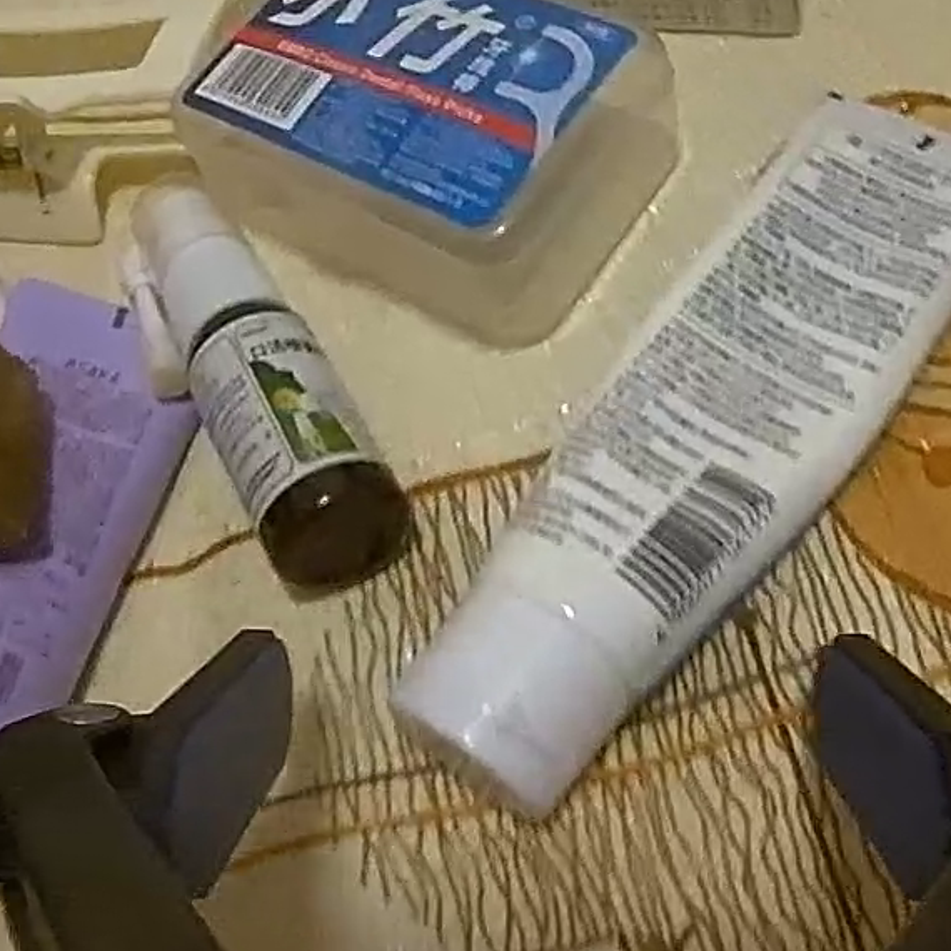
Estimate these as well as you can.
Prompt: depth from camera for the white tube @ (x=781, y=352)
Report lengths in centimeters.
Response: 19.3 cm.

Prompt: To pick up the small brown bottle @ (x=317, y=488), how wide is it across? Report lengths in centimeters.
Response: 2.3 cm.

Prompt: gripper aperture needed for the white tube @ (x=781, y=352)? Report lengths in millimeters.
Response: 37 mm.

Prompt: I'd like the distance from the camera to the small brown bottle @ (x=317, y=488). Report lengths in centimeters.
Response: 18.5 cm.

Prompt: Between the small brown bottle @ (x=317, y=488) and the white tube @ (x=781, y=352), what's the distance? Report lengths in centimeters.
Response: 7.4 cm.

